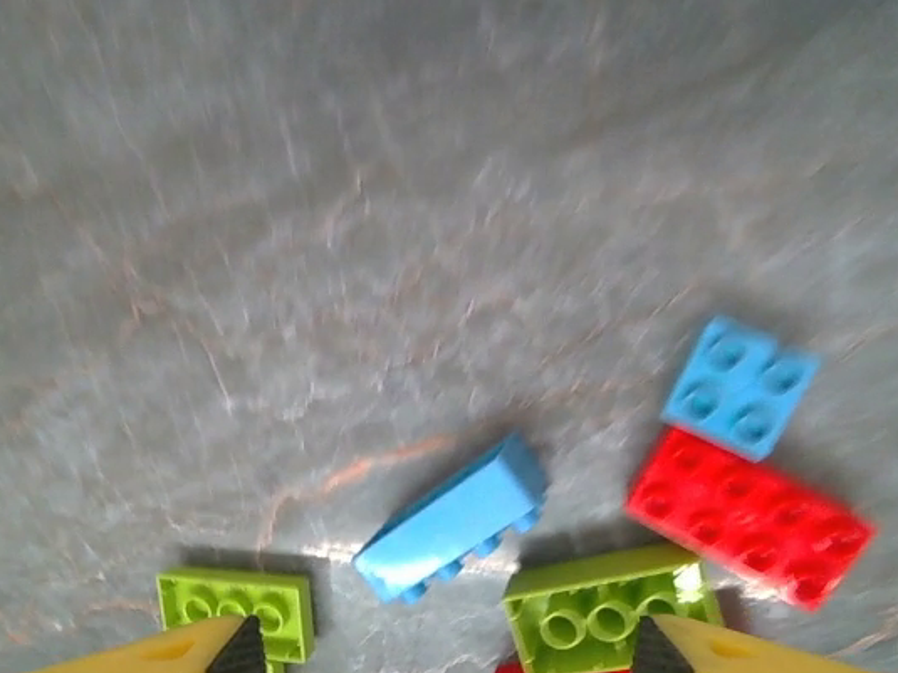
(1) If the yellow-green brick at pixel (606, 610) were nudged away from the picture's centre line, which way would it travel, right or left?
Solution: Right.
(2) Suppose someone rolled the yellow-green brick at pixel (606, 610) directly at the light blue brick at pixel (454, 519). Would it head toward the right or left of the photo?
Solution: Left.
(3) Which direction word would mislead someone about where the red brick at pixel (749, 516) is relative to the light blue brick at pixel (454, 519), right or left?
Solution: Left.
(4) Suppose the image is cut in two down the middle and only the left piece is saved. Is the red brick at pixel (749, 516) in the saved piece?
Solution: No.
